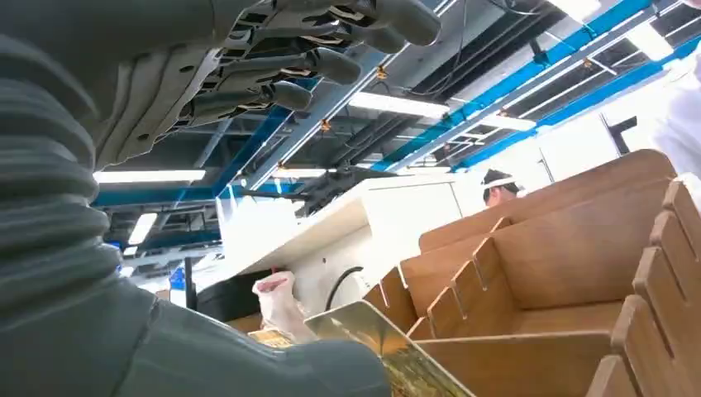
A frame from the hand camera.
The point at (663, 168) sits 19.0 cm from the camera.
